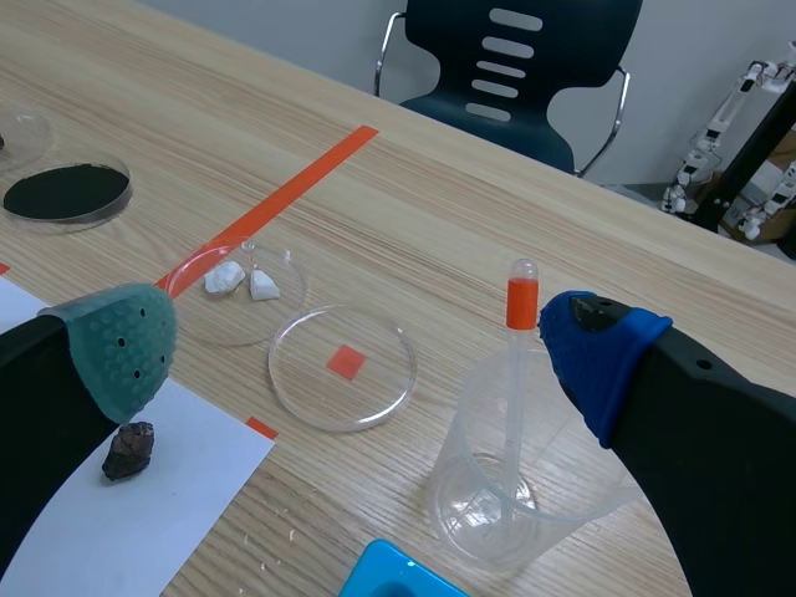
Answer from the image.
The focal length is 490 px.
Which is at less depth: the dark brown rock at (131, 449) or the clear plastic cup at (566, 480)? The dark brown rock is closest.
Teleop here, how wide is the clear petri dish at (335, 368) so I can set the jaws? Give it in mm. roughly 93 millimetres
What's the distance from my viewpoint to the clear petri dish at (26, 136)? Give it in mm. Estimated at 410 millimetres.
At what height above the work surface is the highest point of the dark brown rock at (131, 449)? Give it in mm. Its top is 20 millimetres up.
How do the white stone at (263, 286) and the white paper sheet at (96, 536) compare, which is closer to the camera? Pretty sure it's the white paper sheet.
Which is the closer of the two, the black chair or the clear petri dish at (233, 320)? The clear petri dish sits closer.
